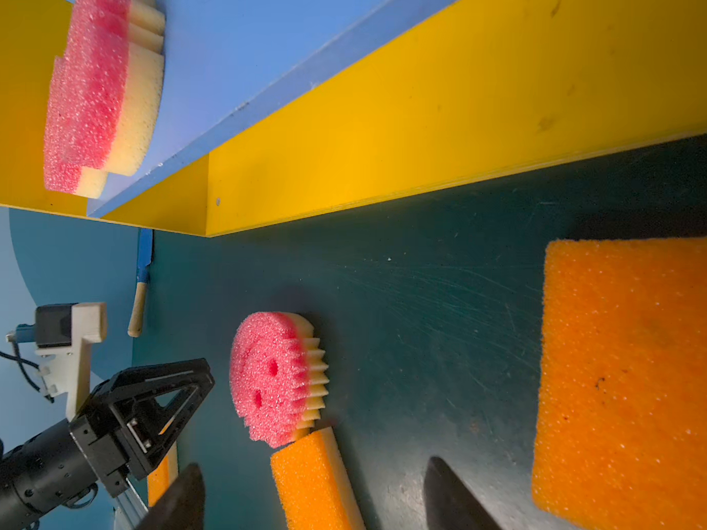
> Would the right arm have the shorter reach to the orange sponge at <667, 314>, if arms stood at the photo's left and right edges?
yes
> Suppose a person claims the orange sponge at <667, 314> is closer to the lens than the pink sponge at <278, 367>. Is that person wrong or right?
right
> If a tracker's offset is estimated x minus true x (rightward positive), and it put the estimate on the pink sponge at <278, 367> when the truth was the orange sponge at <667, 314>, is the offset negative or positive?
negative
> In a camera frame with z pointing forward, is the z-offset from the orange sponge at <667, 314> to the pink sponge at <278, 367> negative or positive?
positive
